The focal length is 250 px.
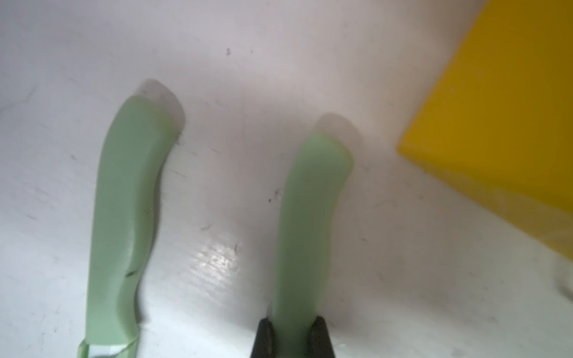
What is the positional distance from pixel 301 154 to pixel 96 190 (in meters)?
0.063

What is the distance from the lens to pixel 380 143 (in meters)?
0.075

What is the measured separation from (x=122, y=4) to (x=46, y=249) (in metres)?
0.079

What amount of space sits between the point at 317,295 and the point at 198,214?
0.048 metres

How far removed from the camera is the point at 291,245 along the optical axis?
0.080 metres

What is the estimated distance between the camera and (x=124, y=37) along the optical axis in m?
0.071

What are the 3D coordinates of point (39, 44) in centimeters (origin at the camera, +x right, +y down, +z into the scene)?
(-7.0, -3.5, 7.2)

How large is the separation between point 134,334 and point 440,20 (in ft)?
0.441

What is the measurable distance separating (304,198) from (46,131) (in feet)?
0.268

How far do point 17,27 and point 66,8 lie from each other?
0.015 meters

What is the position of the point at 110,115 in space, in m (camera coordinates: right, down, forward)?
(-0.053, -0.018, 0.075)

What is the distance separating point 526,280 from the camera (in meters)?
0.082

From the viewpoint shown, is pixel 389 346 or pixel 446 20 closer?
pixel 446 20

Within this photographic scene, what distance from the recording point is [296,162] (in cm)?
7.6

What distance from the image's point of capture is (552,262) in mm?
81

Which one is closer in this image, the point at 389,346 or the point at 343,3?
the point at 343,3

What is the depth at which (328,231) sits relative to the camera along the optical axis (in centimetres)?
8.0

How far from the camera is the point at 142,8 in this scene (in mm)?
69

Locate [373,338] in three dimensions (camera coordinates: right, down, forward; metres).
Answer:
(0.032, 0.054, 0.088)

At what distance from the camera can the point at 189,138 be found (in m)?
0.076
